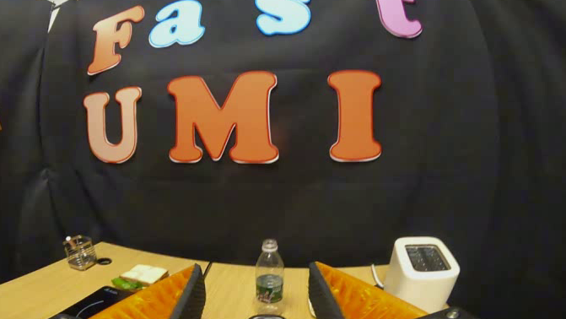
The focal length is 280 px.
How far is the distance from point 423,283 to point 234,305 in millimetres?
408

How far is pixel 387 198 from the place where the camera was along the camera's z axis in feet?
2.635

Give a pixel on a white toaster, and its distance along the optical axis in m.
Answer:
(423, 268), 0.428 m

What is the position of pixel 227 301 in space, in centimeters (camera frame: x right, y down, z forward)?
(-12.1, 38.4, 54.8)

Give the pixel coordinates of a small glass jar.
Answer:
(81, 252)

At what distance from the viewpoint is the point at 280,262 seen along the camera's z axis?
20.04 inches

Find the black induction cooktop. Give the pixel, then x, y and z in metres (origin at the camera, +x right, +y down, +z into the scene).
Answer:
(83, 307), at (-0.376, 0.342, 0.344)

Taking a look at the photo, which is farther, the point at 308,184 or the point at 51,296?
the point at 308,184

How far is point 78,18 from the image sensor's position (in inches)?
30.45

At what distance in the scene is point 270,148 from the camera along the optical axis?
0.795 meters

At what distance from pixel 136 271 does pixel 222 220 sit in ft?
1.128

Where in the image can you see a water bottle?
(269,273)

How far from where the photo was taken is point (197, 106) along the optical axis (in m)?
0.793

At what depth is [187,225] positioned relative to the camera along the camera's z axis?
0.844 m

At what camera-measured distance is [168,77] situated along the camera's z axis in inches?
31.09

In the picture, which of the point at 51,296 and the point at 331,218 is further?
the point at 331,218

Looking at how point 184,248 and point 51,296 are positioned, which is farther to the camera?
point 184,248

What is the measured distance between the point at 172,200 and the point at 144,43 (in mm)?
641

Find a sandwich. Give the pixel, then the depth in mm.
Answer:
[142, 276], 526 mm

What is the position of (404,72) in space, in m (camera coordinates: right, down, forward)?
(0.395, -0.307, 0.759)

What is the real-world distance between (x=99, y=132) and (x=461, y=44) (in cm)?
137.1

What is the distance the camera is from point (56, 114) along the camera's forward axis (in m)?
0.793
